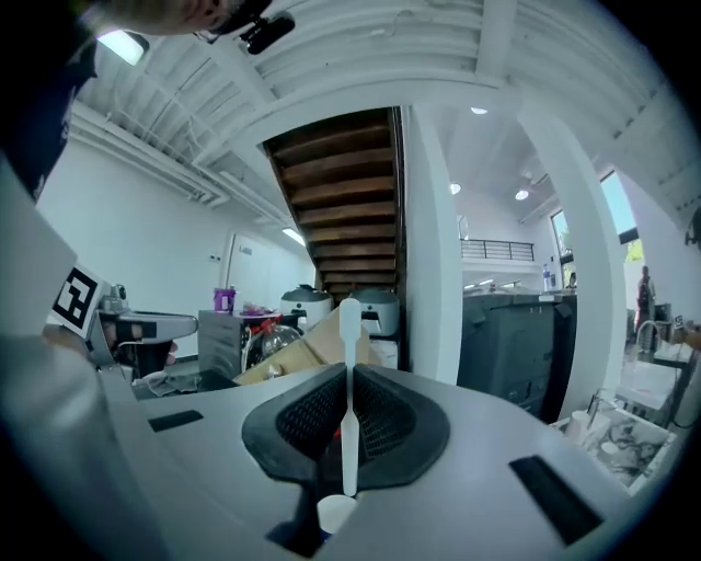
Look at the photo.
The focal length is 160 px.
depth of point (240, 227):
2.39 metres
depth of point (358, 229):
1.93 metres
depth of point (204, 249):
1.85 metres
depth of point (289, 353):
0.51 metres
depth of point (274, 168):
1.40 metres
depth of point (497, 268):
4.52 metres
